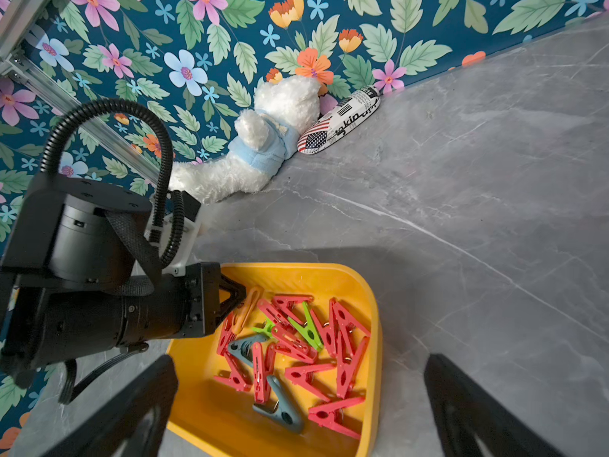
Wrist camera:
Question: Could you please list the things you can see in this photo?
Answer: There is a container of clothespins, a white plush toy, a pouch with printed lettering and a flag design, a black robot arm, gripper fingers at the bottom edge, a grey marbled surface and a floral backdrop.

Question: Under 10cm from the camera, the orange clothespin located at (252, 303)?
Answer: No.

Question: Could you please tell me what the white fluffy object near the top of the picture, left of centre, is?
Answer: A plush toy wearing light blue

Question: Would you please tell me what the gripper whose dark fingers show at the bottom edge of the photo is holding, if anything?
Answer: It does not appear to be holding anything, as its fingers are spread apart.

